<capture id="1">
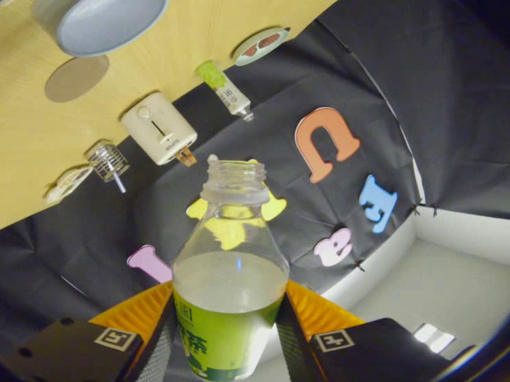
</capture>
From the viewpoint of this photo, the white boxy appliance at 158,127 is 42.7 cm away.
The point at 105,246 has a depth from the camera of 75.3 cm.
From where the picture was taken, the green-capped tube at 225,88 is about 47.1 cm away.
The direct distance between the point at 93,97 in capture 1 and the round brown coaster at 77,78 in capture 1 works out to 11.1 cm.
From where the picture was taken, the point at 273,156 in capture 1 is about 83.2 cm away.
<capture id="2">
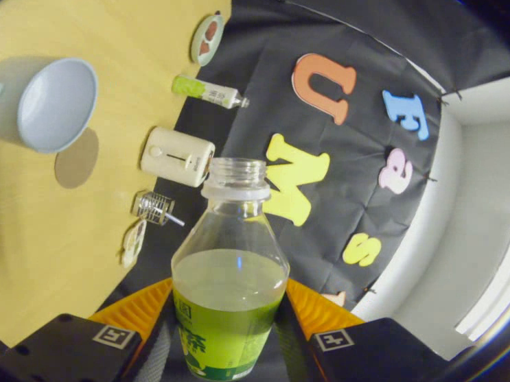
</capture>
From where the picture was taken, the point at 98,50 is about 18.2 cm away.
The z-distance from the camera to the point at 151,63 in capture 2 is 36.4 cm.
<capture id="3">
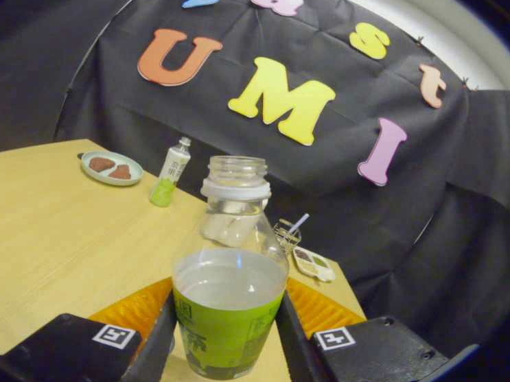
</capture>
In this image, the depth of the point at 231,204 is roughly 10.0 cm.
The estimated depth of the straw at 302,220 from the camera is 64.2 cm.
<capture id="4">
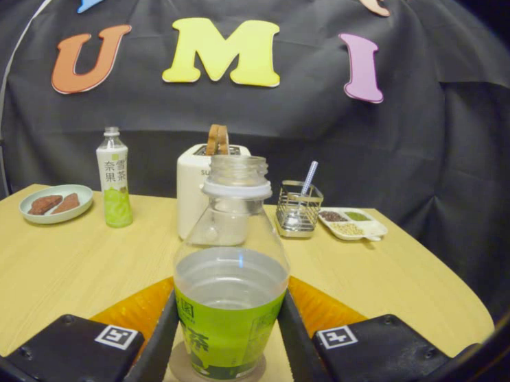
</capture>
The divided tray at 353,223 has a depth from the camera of 48.7 cm.
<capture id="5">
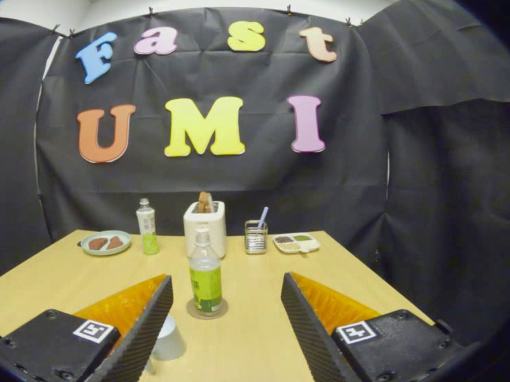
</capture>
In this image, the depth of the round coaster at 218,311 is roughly 40.3 cm.
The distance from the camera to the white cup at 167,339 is 23.6 cm.
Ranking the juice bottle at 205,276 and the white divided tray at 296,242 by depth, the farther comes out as the white divided tray.
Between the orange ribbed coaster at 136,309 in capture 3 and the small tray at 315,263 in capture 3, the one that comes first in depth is the orange ribbed coaster.
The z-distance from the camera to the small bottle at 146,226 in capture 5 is 63.2 cm.
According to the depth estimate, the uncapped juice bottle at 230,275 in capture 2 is 9.1 cm from the camera.
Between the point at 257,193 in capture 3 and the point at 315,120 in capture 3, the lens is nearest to the point at 257,193 in capture 3.
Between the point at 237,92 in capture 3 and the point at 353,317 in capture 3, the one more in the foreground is the point at 353,317 in capture 3.
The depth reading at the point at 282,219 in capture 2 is 91.6 cm.
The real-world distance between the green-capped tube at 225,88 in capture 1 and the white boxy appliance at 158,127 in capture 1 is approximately 19.0 cm.
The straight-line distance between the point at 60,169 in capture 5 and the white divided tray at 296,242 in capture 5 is 111.7 cm.
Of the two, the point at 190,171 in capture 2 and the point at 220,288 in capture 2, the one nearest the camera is the point at 220,288 in capture 2.
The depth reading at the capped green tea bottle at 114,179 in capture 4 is 32.9 cm.
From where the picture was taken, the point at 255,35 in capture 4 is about 49.5 cm away.
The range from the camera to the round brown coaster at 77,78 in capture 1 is 21.6 cm.
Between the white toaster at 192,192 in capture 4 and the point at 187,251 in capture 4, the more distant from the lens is the white toaster at 192,192 in capture 4.
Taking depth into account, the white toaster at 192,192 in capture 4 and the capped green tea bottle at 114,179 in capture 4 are 15.6 cm apart.
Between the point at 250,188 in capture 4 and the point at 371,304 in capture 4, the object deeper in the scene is the point at 371,304 in capture 4.
